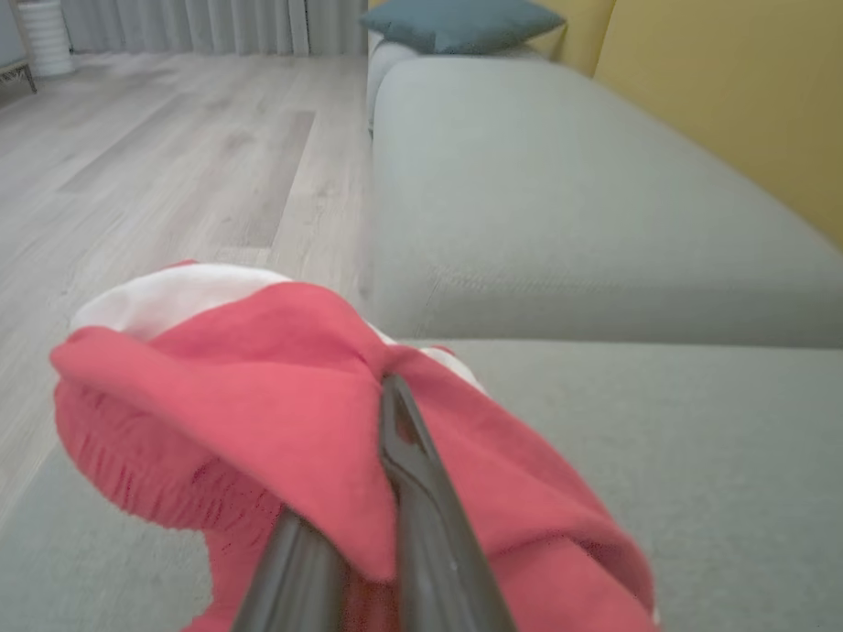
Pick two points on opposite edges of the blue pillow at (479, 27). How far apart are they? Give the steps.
Physical span ≈ 58.7 cm
Edges: (366, 27), (555, 27)
Apparent span = 555 - 366 = 189 px
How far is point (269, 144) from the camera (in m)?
1.692
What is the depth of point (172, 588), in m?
0.203
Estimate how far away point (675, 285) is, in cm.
46.1
